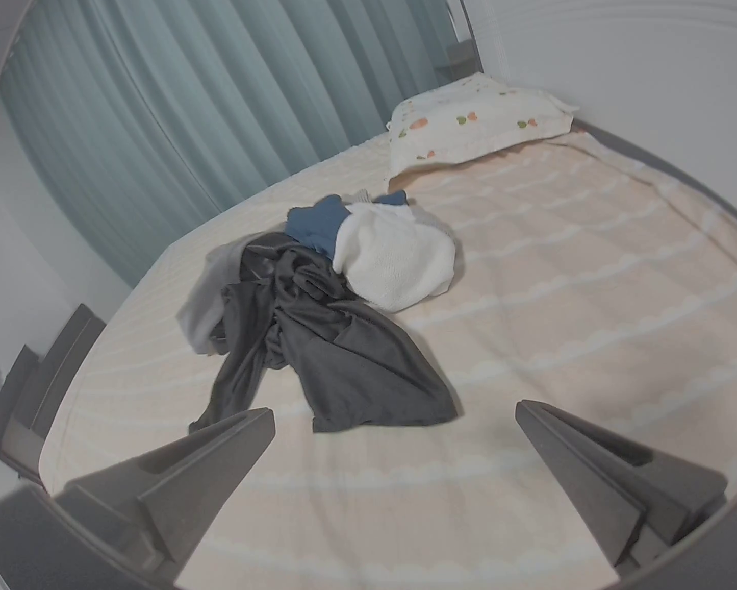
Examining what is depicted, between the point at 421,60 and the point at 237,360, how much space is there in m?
1.52

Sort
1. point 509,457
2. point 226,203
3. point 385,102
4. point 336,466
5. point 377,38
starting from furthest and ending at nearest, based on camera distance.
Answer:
point 226,203, point 385,102, point 377,38, point 336,466, point 509,457

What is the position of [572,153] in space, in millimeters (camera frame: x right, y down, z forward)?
(379, -261, 367)

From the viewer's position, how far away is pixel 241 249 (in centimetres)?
39.0

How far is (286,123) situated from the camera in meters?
1.24

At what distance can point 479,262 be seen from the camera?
30.9cm

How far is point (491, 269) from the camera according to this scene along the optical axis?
0.29 meters

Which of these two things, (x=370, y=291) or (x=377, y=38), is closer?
(x=370, y=291)

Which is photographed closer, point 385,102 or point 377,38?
point 377,38

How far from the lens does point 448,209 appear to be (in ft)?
1.34

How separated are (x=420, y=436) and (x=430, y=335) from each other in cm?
10.4

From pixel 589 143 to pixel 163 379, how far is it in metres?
0.95

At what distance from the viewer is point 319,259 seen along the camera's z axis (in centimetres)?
32.3

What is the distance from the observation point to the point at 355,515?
183 millimetres

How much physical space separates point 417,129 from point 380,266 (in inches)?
16.10

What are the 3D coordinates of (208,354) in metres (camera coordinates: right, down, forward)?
(-0.284, 0.109, 0.430)

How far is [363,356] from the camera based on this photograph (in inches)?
10.34

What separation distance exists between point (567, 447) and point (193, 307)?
0.47 m

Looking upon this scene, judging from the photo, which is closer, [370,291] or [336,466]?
[336,466]

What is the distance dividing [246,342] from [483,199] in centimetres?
42.2

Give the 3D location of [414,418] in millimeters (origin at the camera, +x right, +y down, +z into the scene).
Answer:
(38, 104, 211)

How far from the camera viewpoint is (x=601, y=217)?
262 mm

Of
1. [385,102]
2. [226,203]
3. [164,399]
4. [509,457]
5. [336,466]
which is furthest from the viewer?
[226,203]
